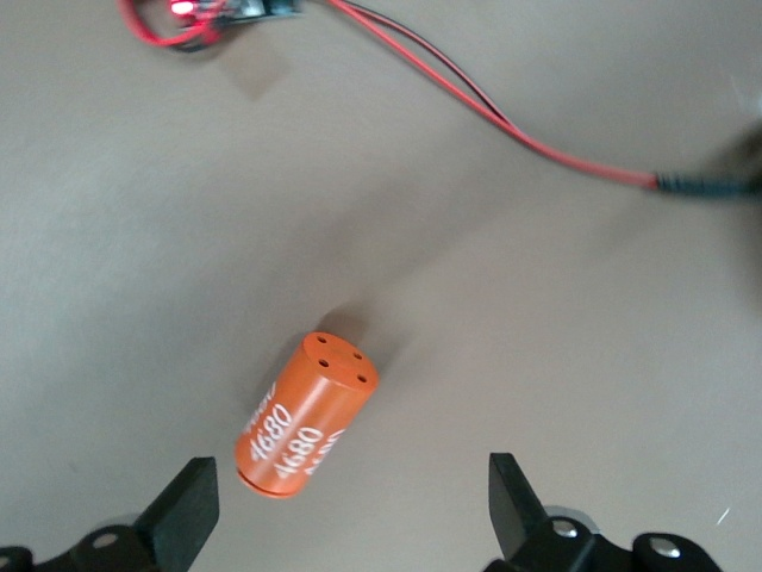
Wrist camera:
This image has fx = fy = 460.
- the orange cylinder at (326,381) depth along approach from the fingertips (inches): 2.1
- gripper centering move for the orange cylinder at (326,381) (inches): 0.7 left, 0.6 up
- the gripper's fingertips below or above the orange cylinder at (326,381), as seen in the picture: below
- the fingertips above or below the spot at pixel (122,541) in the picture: above
